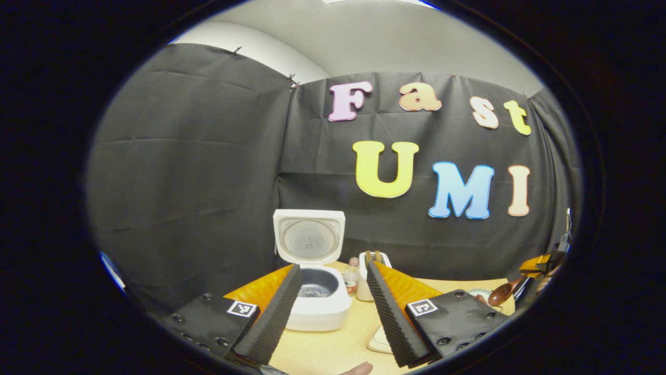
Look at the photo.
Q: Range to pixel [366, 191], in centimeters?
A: Approx. 90.5 cm
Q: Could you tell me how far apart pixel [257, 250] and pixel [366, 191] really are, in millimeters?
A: Approx. 815 mm
